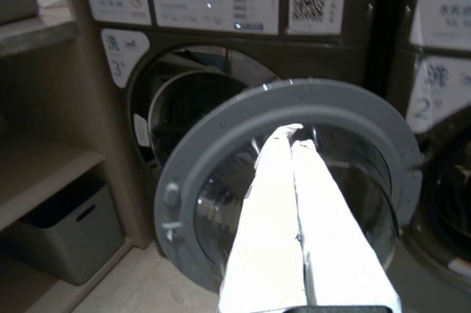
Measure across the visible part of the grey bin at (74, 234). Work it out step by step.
Real span ≈ 36.0 cm
Opposite edges: (32, 265), (113, 207)
Span in the image = √((113 - 32)² + (265 - 207)²) = 100 px
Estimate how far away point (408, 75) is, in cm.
60.7
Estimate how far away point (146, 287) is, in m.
1.180
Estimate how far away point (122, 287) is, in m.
1.181
